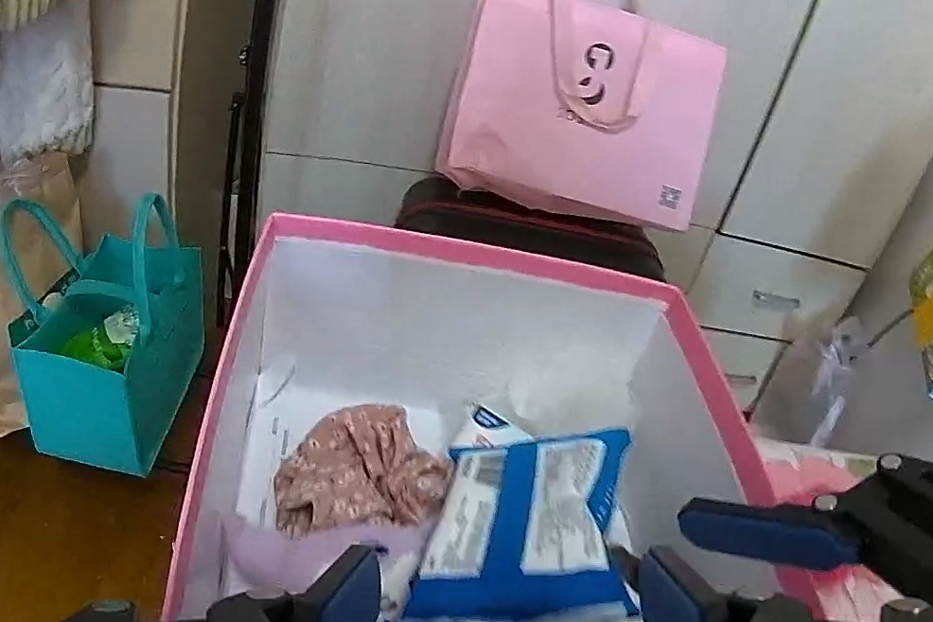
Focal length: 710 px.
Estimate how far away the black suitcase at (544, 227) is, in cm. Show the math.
Actual size ≈ 33.4 cm
Endpoints: (403, 198), (657, 251)
Apparent size = sqrt((657 - 403)^2 + (251 - 198)^2) = 259 px
Depth = focal length * actual size / apparent size = 710 * 33.4 / 259 = 91.6 cm
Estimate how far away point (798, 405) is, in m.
1.215
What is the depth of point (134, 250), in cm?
74.0
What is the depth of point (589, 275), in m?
0.335
